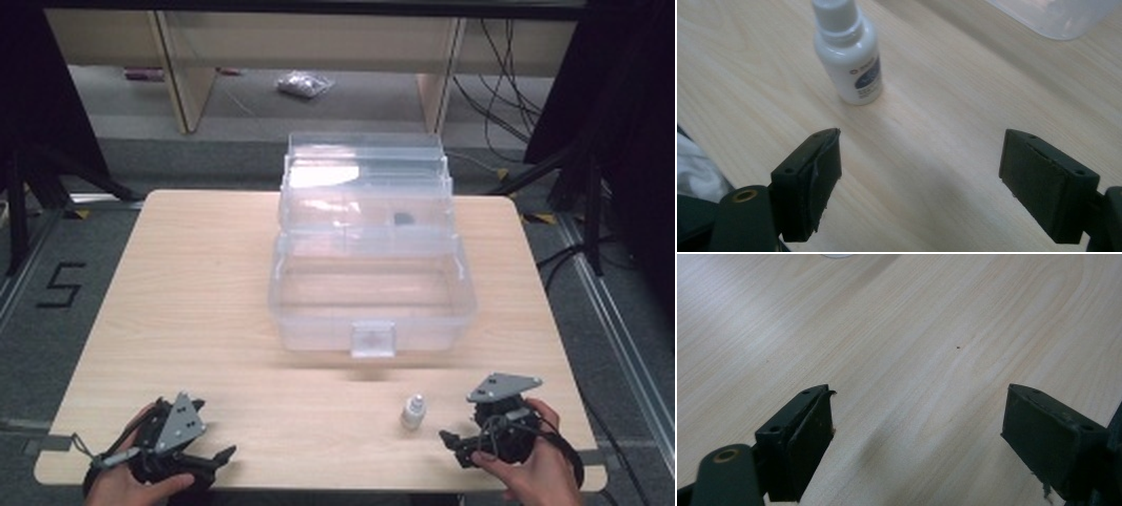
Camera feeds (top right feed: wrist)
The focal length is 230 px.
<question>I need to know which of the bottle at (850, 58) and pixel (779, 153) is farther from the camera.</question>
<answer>pixel (779, 153)</answer>
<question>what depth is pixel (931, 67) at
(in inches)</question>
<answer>6.2</answer>
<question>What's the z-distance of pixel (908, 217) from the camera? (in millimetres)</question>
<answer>129</answer>
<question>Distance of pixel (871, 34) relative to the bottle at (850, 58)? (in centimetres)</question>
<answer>1.5</answer>
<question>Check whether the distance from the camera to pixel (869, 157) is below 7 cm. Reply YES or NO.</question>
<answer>NO</answer>
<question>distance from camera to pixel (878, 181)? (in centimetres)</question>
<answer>13.5</answer>
